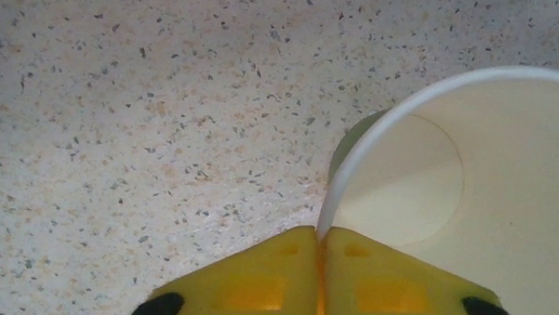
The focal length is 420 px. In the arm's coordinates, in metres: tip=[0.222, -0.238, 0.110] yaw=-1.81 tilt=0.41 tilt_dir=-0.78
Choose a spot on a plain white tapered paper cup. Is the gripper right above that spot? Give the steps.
Plain white tapered paper cup: at (514, 178)
Going straight down, the gripper lands at: (275, 146)
Gap right in the picture ≈ 0.073 m
Gap up in the picture ≈ 0.001 m
Picture right, in the arm's axes = (cos(yaw), sin(yaw)) = (cos(-1.81), sin(-1.81)) = (-0.237, -0.972)
Picture up, in the arm's axes = (-sin(yaw), cos(yaw)) = (0.972, -0.237)
Move = gap right × picture right + gap up × picture up = 0.073 × (-0.237, -0.972) + 0.001 × (0.972, -0.237) = (-0.016, -0.071) m
Goal = tip + move = (0.222, -0.238) + (-0.016, -0.071) = (0.206, -0.309) m
Distance to move = √((-0.016)² + (-0.071)²) = 0.073 m
Lined up (within 0.02 m)? 0.073 ≥ 0.02, so no
